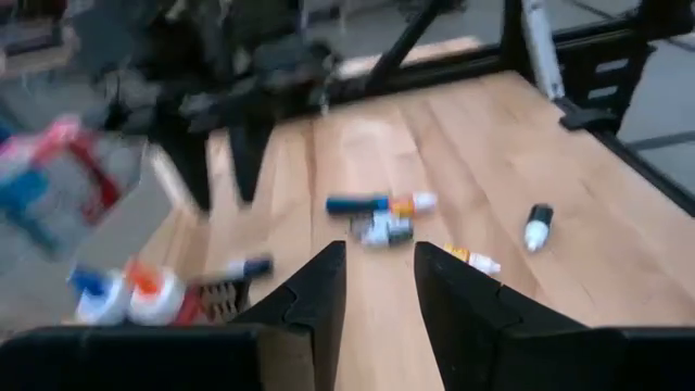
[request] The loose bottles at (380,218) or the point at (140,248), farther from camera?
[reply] the point at (140,248)
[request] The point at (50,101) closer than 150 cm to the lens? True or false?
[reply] false
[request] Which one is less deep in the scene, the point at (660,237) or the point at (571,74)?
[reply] the point at (660,237)
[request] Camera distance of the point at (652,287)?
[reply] ~26.2 cm
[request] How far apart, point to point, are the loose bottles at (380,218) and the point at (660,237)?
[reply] ~23.8 cm
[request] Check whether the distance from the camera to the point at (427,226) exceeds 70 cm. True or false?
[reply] false
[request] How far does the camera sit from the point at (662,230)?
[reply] ~29.6 cm
